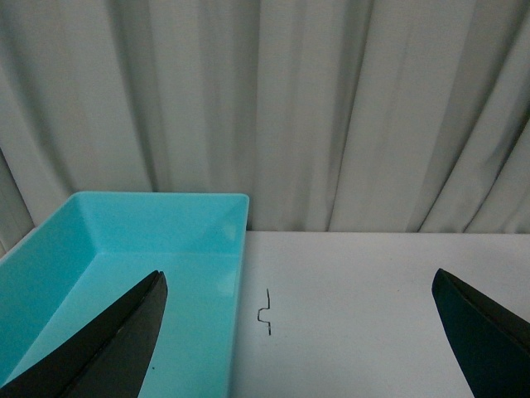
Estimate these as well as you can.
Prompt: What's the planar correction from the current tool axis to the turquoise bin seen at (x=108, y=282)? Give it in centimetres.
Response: 22.0 left, 24.4 down

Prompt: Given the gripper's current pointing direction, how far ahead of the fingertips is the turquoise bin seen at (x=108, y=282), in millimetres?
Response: 254

